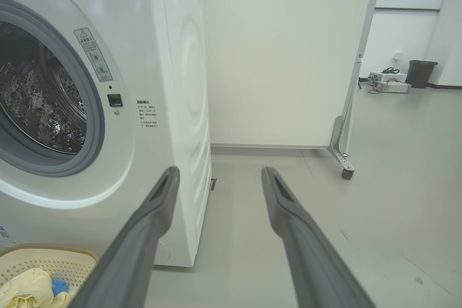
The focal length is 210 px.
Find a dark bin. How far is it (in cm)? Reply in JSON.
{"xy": [420, 71], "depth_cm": 222.2}
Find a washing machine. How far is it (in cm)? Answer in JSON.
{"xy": [28, 93], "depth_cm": 58.2}
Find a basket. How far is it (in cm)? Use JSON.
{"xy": [68, 262], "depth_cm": 51.5}
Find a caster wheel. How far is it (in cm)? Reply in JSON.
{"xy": [346, 173], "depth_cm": 92.4}
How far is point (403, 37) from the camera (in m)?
2.403
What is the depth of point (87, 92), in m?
0.359
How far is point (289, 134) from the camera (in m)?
1.025
